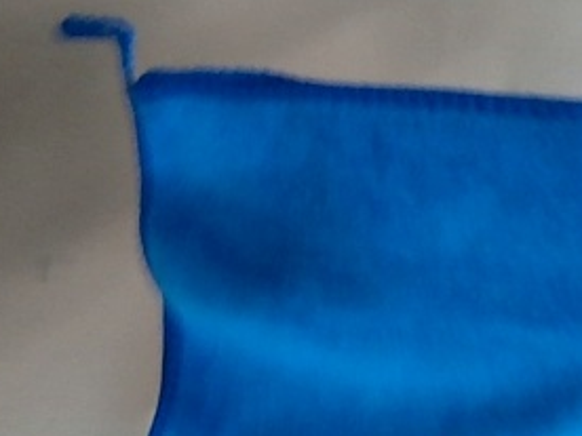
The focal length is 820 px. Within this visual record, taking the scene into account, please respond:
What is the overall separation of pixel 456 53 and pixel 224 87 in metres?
0.80

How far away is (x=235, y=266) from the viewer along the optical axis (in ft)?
0.72

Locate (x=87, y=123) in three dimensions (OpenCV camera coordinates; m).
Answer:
(-0.136, -0.063, 0.537)

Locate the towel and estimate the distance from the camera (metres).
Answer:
(405, 289), 0.214 metres

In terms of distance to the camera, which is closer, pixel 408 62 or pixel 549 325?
pixel 549 325

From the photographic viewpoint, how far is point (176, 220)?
22.0 cm

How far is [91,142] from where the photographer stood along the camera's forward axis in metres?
0.55

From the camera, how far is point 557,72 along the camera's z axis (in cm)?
127.9

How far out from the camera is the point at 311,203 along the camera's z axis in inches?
8.50

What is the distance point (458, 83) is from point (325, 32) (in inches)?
12.14

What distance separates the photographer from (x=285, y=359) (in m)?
0.22

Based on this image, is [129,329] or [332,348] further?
[129,329]

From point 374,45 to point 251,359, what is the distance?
63.1cm

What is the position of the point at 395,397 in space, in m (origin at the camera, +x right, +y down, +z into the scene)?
(0.027, 0.047, 0.220)

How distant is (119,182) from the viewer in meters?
0.57

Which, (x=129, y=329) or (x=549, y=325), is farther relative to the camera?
(x=129, y=329)

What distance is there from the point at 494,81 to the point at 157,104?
92.5cm

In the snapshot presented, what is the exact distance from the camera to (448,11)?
3.036 feet
